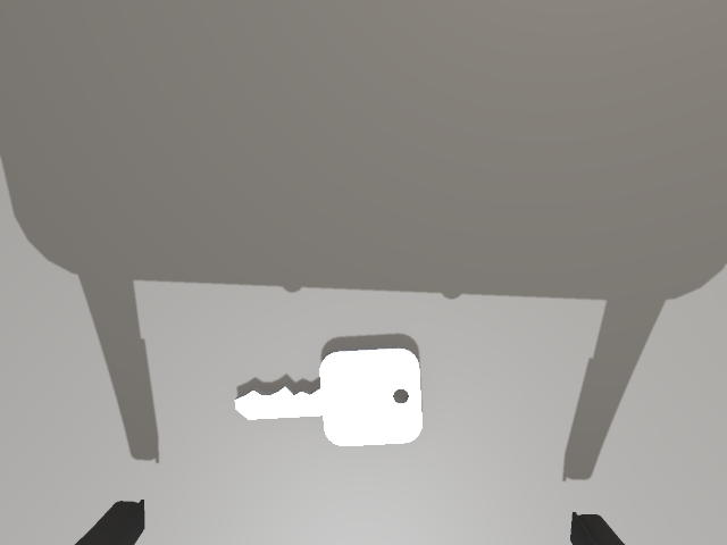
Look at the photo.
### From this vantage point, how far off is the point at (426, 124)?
approx. 14.6cm

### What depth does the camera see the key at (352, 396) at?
approx. 15.3cm

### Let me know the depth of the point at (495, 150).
approx. 14.7cm

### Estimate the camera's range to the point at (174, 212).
approx. 15.1cm

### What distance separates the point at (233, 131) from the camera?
approx. 14.7cm

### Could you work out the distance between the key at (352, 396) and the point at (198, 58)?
approx. 9.2cm

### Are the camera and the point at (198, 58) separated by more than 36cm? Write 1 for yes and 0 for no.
0

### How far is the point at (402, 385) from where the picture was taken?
approx. 15.2cm

